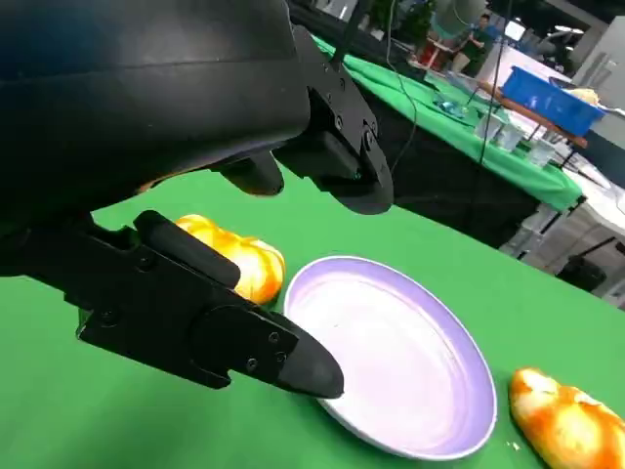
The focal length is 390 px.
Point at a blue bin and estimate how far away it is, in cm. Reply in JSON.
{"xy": [523, 88], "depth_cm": 93.7}
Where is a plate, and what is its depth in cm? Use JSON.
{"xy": [420, 398], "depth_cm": 31.0}
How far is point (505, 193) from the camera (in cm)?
92.9
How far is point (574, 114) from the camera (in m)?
0.902
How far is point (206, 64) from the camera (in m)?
0.064
